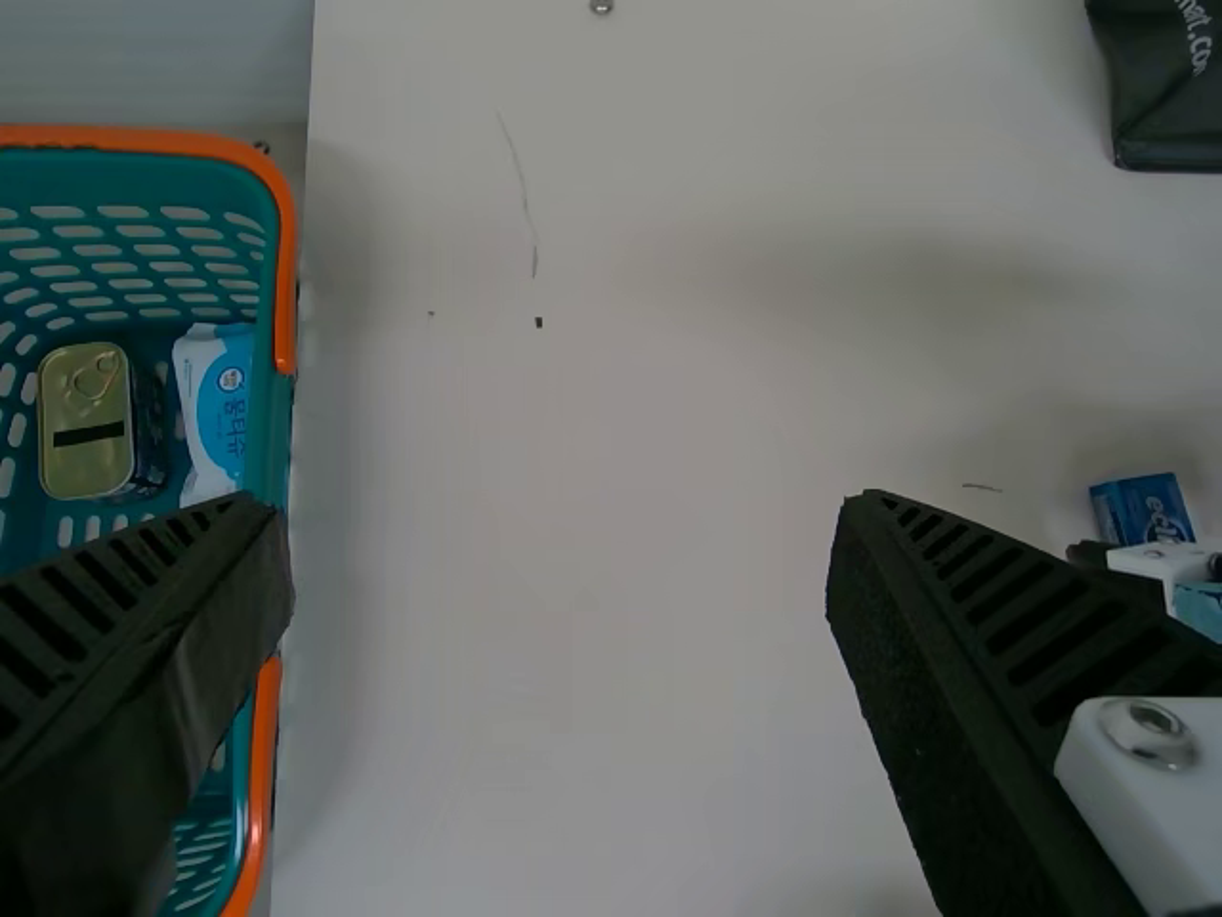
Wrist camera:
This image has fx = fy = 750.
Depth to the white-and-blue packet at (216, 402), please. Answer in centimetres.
I'd say 47.3 cm.
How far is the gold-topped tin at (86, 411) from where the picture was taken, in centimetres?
About 46.9 cm.
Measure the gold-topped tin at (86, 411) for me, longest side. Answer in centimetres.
About 10.2 cm, I think.
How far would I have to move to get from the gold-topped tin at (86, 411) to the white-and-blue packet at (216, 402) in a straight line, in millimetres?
Just about 82 mm.
